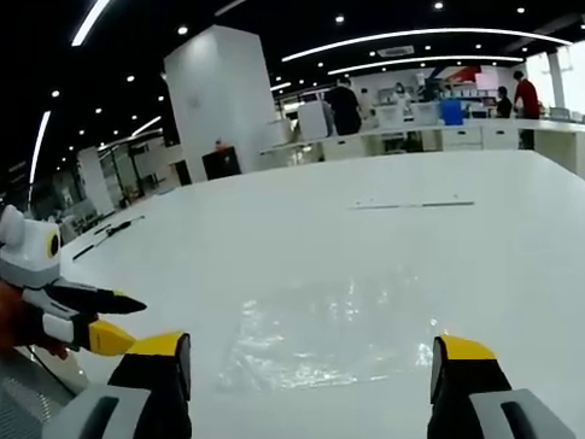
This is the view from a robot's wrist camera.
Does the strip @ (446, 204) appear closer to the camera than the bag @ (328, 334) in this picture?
No
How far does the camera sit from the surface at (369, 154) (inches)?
102.7 in.
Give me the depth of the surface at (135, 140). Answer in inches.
Around 202.6 in.
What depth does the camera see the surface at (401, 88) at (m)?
Close to 5.008 m.
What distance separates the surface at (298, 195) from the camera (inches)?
Maybe 31.0 in.
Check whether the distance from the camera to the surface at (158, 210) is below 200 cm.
Yes
